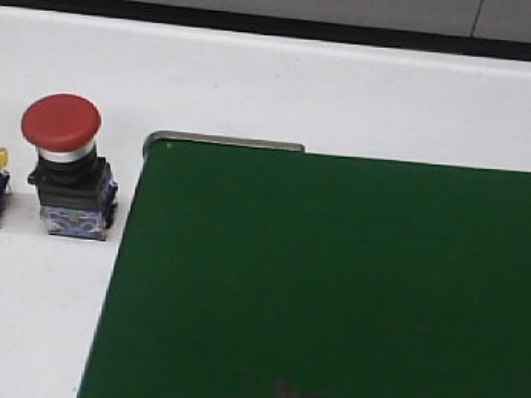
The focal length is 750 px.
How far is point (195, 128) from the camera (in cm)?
48.3
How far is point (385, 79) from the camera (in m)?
0.519
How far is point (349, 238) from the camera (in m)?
0.342
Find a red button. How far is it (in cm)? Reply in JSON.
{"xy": [62, 123], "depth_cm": 37.0}
